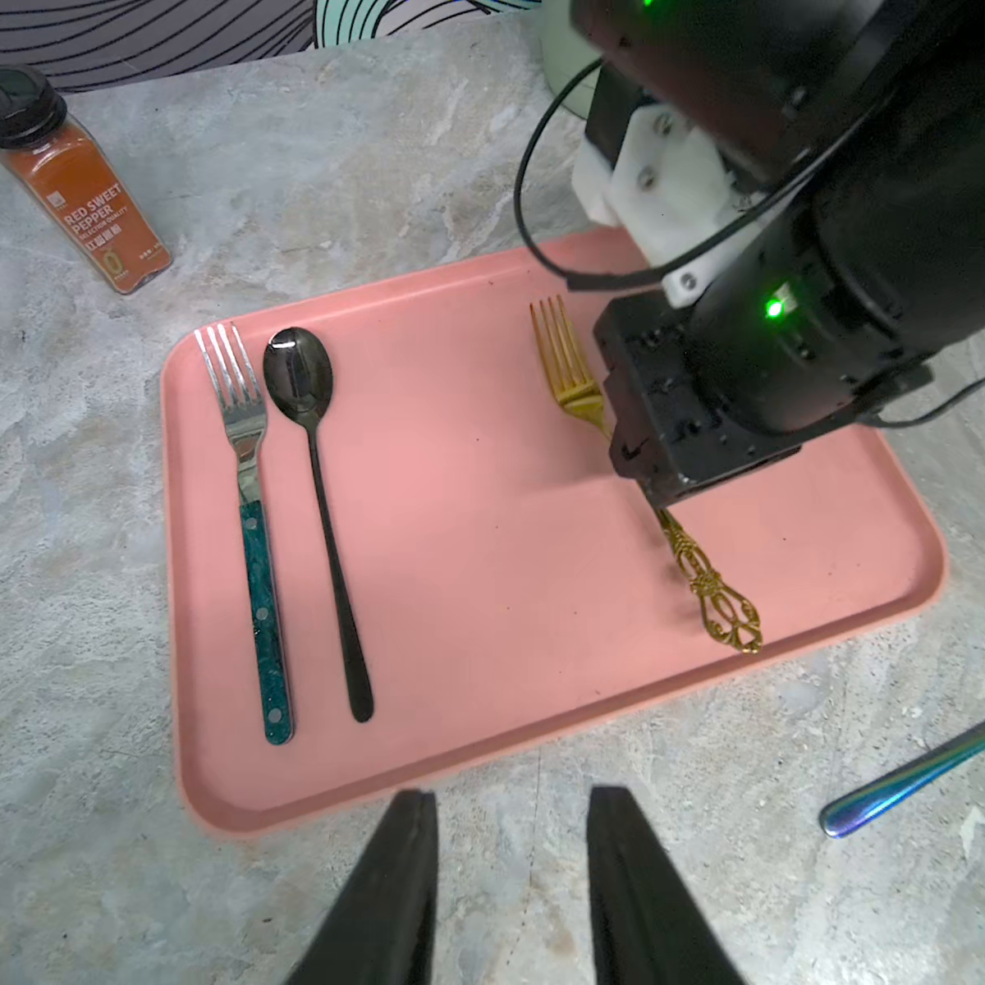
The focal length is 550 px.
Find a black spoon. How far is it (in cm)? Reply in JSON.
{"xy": [300, 377], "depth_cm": 31.4}
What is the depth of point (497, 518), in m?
0.30
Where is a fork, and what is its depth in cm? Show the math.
Pixel: (239, 395)
Opposite edges: (221, 323), (292, 726)
Span in pixels = √((292 − 221)² + (726 − 323)²) = 409 px
True span ≈ 22.7 cm
Depth = focal length × true span ÷ span in pixels = 550 × 22.7 ÷ 409 = 30.5 cm
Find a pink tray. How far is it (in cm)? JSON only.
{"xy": [524, 603], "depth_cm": 27.8}
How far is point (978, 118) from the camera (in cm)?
10.7
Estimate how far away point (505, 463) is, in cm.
30.9
